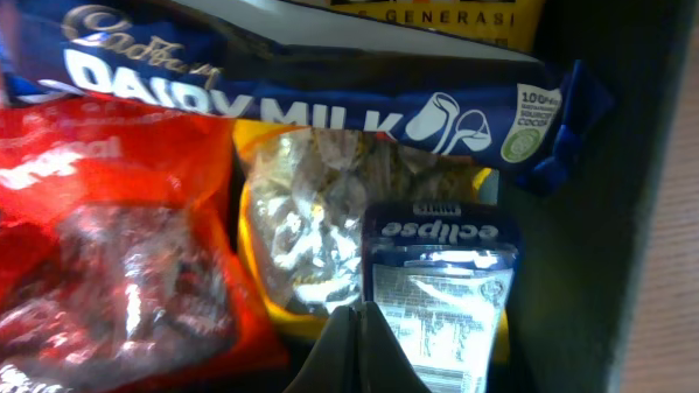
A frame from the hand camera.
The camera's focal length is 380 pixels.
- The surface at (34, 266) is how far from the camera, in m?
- About 0.120 m from the camera.
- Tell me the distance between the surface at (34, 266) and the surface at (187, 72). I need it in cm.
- Somewhere around 9.0 cm.
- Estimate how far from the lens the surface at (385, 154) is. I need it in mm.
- Roughly 115 mm from the viewpoint.
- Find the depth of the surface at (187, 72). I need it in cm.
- The surface at (187, 72) sits about 8.0 cm away.
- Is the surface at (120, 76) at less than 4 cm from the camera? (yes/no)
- no
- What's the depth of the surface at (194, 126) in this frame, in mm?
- Close to 112 mm.
